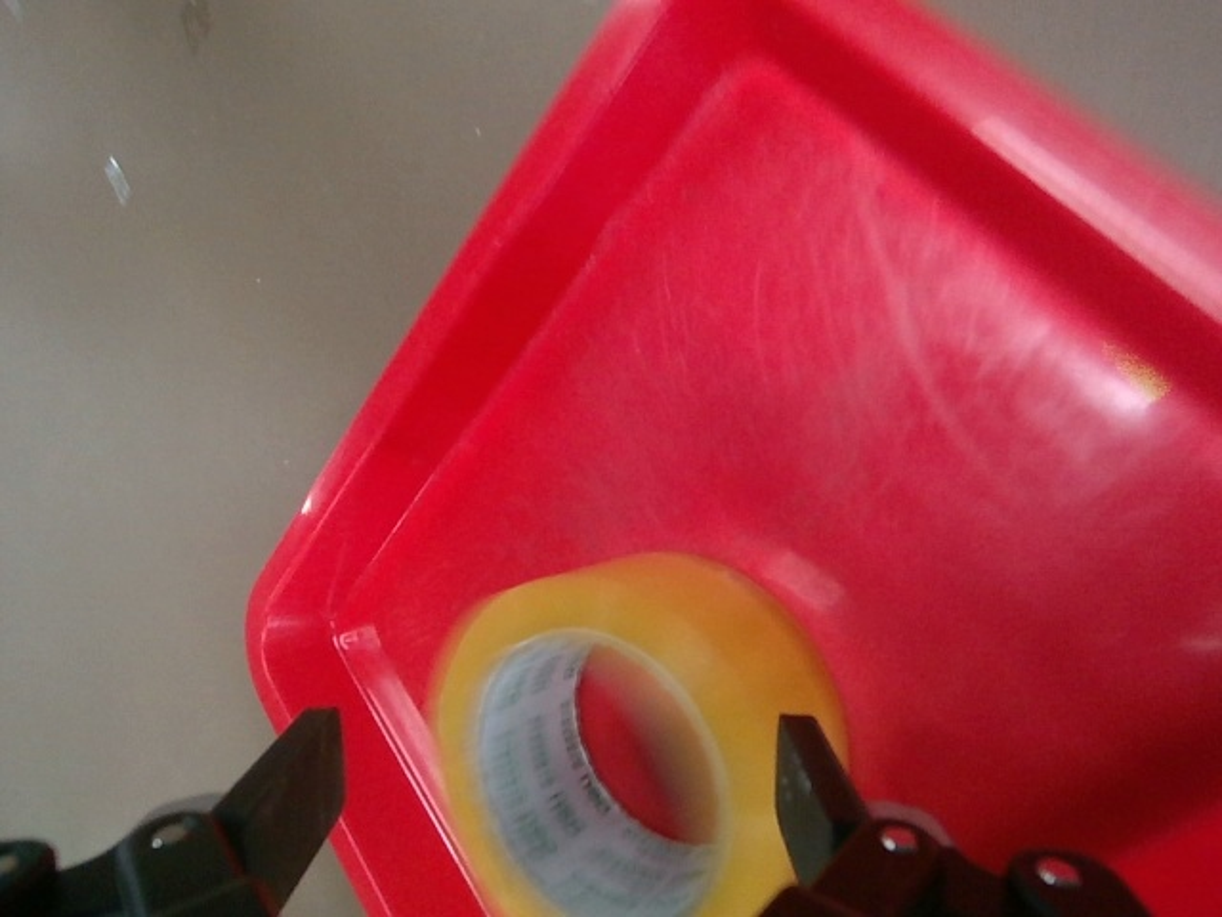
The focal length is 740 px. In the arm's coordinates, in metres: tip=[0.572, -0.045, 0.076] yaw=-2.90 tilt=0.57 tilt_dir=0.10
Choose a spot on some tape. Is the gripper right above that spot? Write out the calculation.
Tape: pixel (631, 734)
Where the gripper would land: (708, 646)
Offset right in the image ≈ -0.029 m
Offset up in the image ≈ -0.033 m
Image right, in the arm's axes = (cos(yaw), sin(yaw)) = (cos(-2.90), sin(-2.90)) = (-0.971, -0.239)
Image up, in the arm's axes = (-sin(yaw), cos(yaw)) = (0.239, -0.971)
Move = offset right · image right + offset up · image up = -0.029 · (-0.971, -0.239) + (-0.033) · (0.239, -0.971) = (0.020, 0.039) m
Target = tip + move = (0.572, -0.045) + (0.020, 0.039) = (0.592, -0.006) m
Length of the move = √(0.020² + 0.039²) = 0.044 m
Lined up (within 0.02 m)? 0.044 ≥ 0.02, so no
